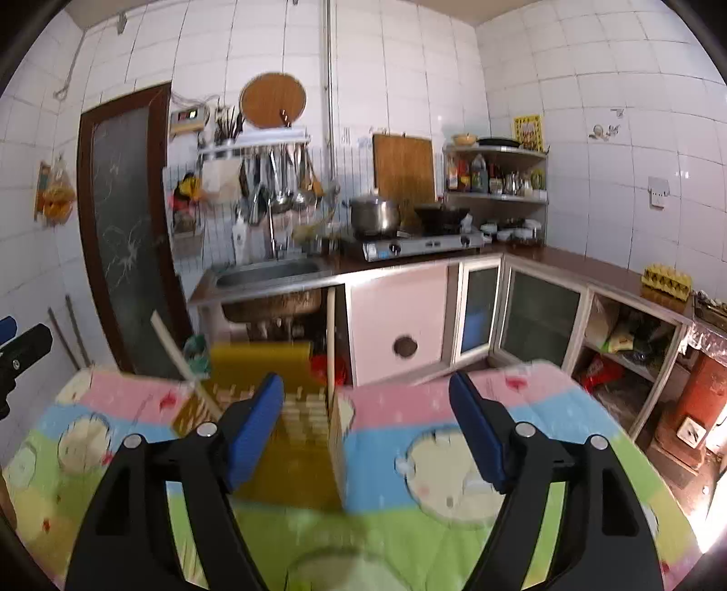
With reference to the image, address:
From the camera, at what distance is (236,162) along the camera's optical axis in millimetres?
1161

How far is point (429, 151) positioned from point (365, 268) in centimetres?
109.0

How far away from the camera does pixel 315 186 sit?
1406 mm

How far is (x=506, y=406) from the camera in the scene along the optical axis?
1.153 ft

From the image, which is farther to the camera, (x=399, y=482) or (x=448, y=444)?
(x=448, y=444)

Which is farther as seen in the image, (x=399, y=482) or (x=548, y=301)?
(x=548, y=301)

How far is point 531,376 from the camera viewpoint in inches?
15.81

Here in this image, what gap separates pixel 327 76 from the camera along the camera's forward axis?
125.5 centimetres

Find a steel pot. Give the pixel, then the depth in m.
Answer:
(375, 212), 1.251 m

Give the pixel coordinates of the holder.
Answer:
(296, 437)

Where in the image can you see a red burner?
(694, 410)

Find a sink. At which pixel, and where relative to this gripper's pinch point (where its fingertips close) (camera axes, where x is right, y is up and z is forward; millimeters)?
(269, 270), offset (-435, 162, 1089)

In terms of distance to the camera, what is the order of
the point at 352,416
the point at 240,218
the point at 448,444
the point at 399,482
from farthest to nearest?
1. the point at 240,218
2. the point at 352,416
3. the point at 448,444
4. the point at 399,482

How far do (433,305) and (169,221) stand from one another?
4.885 feet

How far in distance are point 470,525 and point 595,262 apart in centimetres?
170.1

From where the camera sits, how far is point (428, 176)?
1712 millimetres

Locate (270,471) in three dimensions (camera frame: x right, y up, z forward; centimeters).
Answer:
(-8.4, -15.4, 20.5)

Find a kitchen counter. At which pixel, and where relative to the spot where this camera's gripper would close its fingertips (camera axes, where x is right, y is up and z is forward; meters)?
(409,264), offset (0.188, 0.181, 1.052)

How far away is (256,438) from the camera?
0.085 metres

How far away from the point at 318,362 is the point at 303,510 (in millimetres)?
1155

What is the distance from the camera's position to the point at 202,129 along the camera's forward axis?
1091 millimetres

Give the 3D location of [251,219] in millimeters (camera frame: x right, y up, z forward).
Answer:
(-597, 412, 1346)
